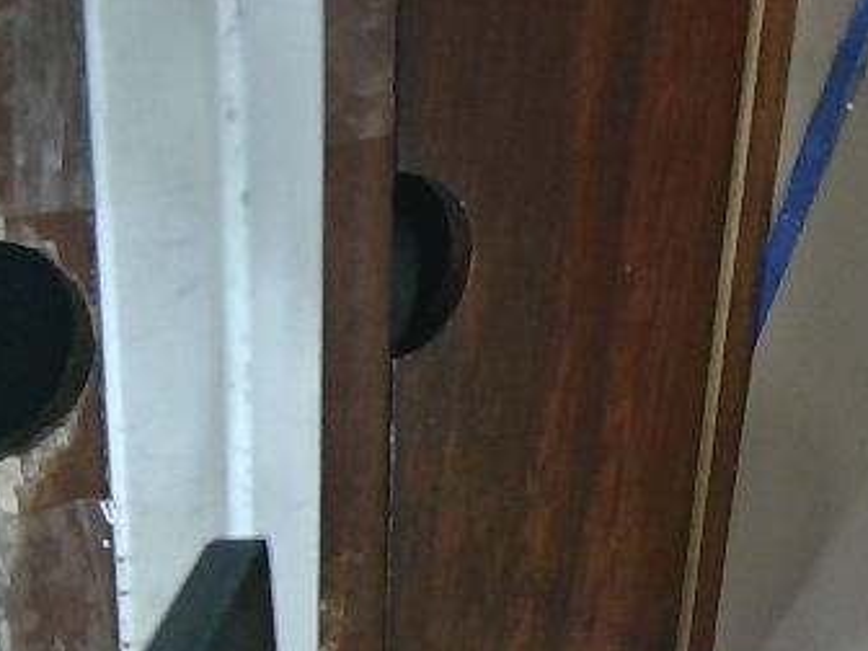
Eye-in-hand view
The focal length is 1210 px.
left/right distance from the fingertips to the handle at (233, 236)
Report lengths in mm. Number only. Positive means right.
-56

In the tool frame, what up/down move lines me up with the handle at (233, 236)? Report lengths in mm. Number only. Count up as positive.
39

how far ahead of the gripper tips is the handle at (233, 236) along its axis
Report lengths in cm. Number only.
1.8

